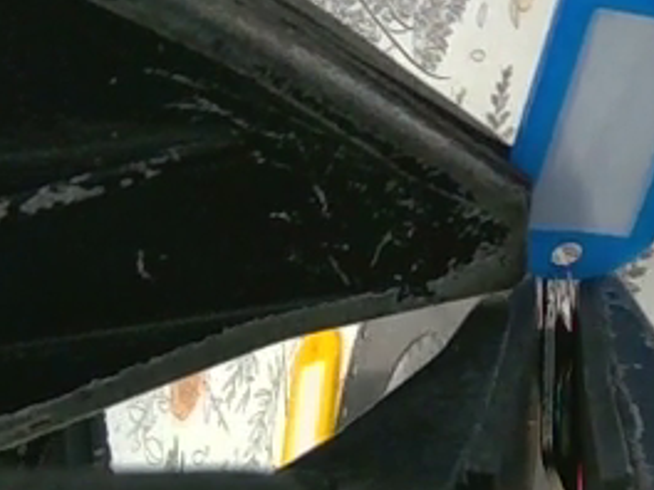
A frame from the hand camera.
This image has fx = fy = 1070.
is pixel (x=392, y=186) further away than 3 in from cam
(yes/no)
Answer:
yes
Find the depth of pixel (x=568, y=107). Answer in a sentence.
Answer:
From the viewpoint of this photo, pixel (x=568, y=107) is 4.6 in away.
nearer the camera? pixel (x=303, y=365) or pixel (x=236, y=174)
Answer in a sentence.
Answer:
Comparing pixel (x=303, y=365) with pixel (x=236, y=174), the nearer to the camera is pixel (x=236, y=174).
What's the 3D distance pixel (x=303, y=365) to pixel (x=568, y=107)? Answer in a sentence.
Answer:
Taking depth into account, pixel (x=303, y=365) and pixel (x=568, y=107) are 8.2 in apart.
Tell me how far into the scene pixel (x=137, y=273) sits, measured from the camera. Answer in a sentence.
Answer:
The depth of pixel (x=137, y=273) is 4.5 in.
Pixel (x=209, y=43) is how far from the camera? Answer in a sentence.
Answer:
The distance from the camera to pixel (x=209, y=43) is 3.9 in.
